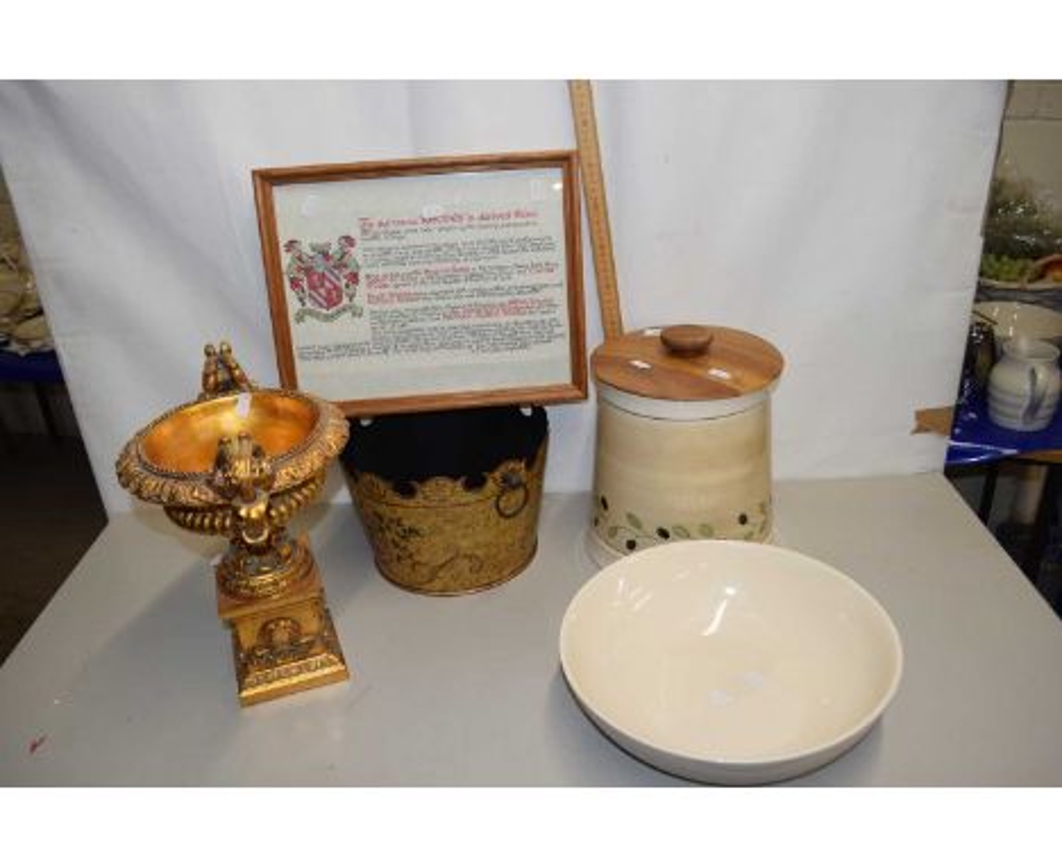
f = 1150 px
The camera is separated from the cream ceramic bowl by 1.25 meters.
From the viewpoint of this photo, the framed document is 1.38 meters away.
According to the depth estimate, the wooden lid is 1.32 meters from the camera.
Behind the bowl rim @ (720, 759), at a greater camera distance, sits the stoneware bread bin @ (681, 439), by 0.24 meters.
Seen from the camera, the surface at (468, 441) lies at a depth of 1.50 meters.
